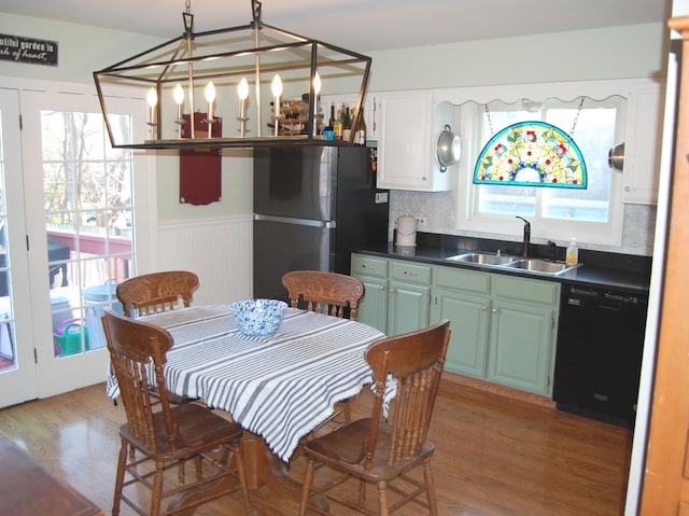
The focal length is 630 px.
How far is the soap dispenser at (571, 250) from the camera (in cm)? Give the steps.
Edges: (572, 238), (571, 265)
Actual size: about 18.2 cm
Apparent size = sqrt((572 - 571)^2 + (265 - 238)^2) = 27 px
Depth = focal length * actual size / apparent size = 630 * 18.2 / 27 = 424.7 cm
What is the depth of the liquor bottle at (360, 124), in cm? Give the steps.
Edges: (363, 108), (357, 143)
Actual size: about 26.7 cm
Apparent size = sqrt((363 - 357)^2 + (143 - 108)^2) = 36 px
Depth = focal length * actual size / apparent size = 630 * 26.7 / 36 = 467.2 cm
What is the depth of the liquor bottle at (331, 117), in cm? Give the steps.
Edges: (333, 104), (326, 130)
Actual size: about 20.3 cm
Apparent size = sqrt((333 - 326)^2 + (130 - 104)^2) = 27 px
Depth = focal length * actual size / apparent size = 630 * 20.3 / 27 = 473.7 cm
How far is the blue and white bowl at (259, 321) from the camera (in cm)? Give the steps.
Edges: (232, 309), (287, 309)
Actual size: about 24.3 cm
Apparent size = 287 - 232 = 55 px
Depth = focal length * actual size / apparent size = 630 * 24.3 / 55 = 278.3 cm
